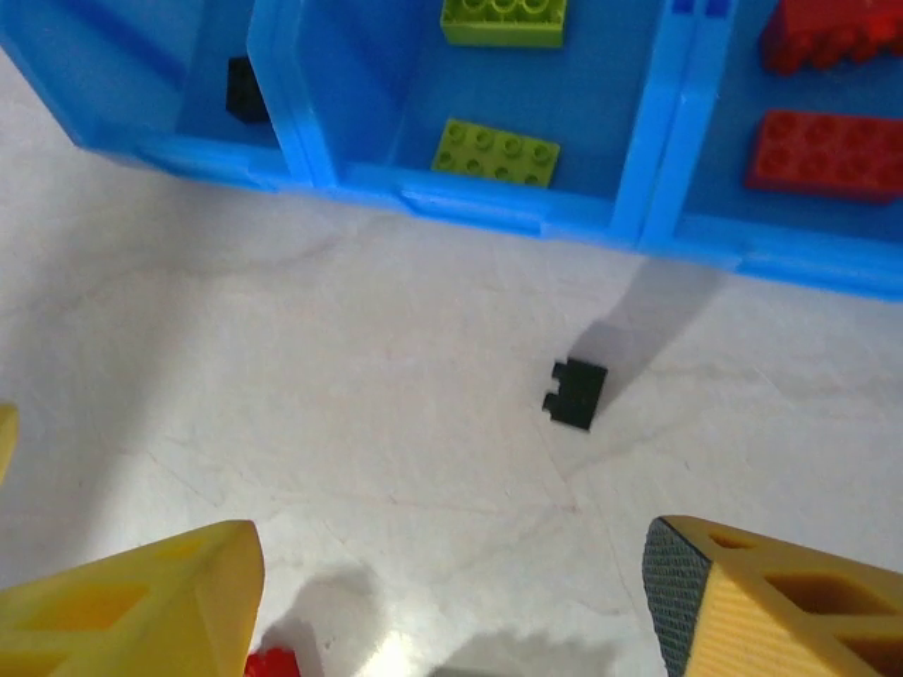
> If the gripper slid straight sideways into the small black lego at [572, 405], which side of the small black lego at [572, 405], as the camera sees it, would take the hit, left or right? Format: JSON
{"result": "left"}
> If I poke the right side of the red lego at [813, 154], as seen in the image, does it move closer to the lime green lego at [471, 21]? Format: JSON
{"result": "yes"}
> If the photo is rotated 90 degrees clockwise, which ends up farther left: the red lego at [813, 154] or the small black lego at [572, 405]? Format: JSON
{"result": "the small black lego"}
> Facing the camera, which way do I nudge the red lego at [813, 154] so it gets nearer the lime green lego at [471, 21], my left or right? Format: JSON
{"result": "right"}
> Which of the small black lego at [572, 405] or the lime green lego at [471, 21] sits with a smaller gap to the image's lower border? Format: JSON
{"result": "the small black lego"}
